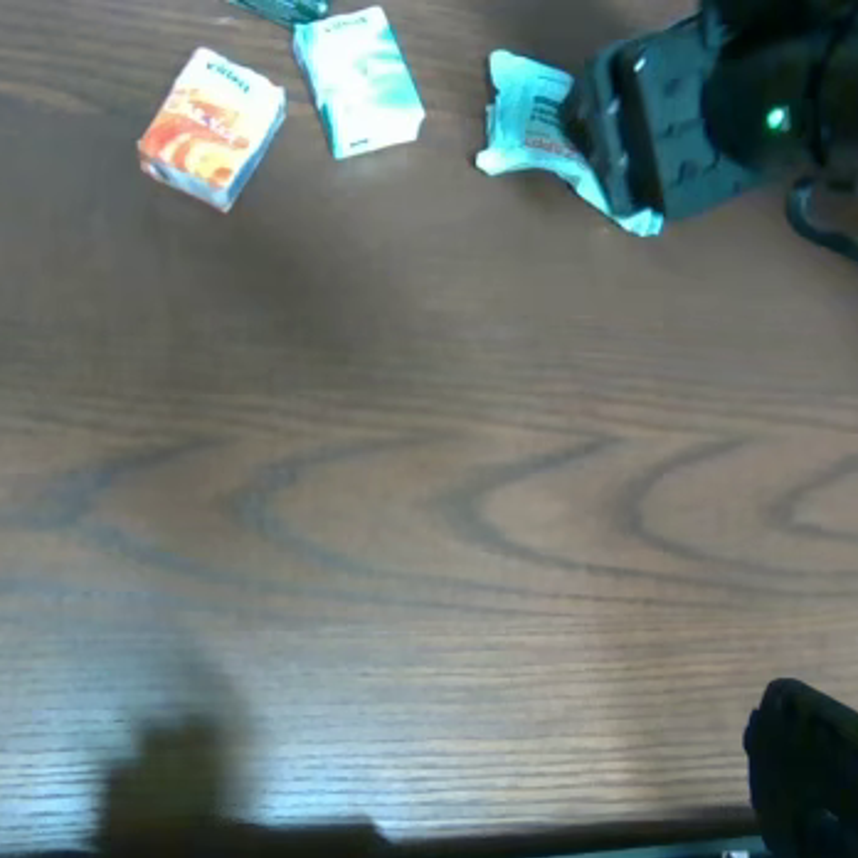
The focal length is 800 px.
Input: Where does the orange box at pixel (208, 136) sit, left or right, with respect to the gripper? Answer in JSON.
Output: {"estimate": "left"}
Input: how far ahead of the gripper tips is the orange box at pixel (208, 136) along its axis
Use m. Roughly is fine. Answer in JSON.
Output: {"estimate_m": 0.37}
